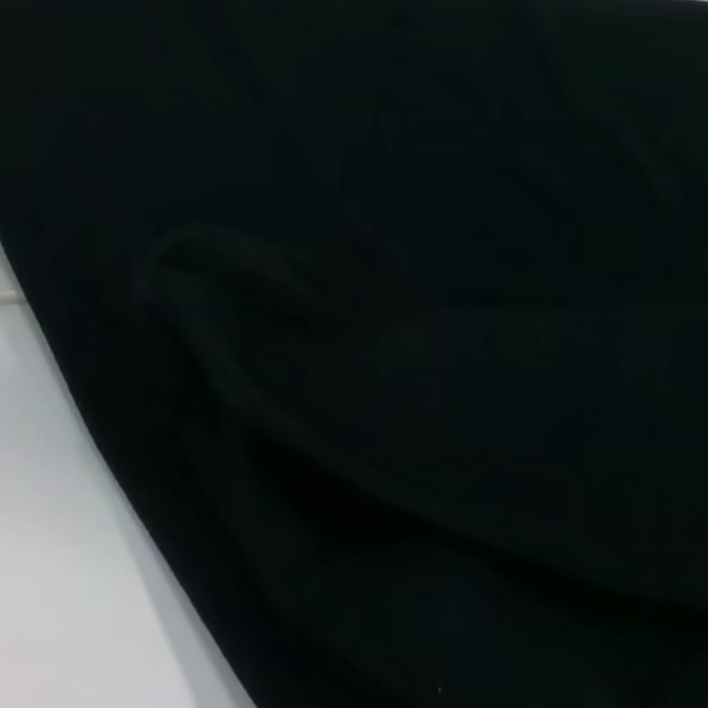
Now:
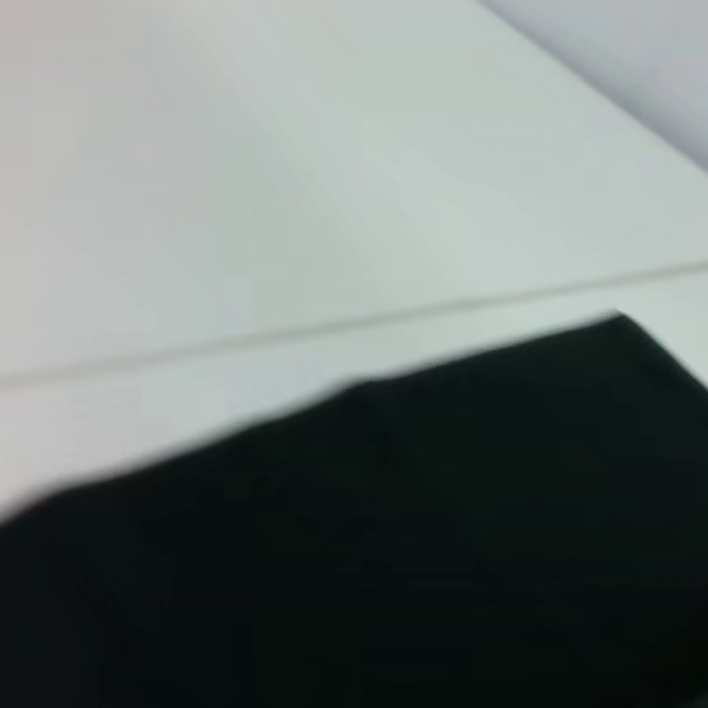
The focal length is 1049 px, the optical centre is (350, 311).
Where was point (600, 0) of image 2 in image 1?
out of view
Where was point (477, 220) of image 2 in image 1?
out of view
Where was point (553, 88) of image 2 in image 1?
out of view
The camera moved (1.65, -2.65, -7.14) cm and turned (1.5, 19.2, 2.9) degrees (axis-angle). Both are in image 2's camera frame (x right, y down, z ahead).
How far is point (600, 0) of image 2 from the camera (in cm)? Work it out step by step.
In image 1: out of view, so can't triangulate
Estimated depth ≈ 102.4 cm
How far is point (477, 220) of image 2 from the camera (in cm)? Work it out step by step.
In image 1: out of view, so can't triangulate
Estimated depth ≈ 67.3 cm
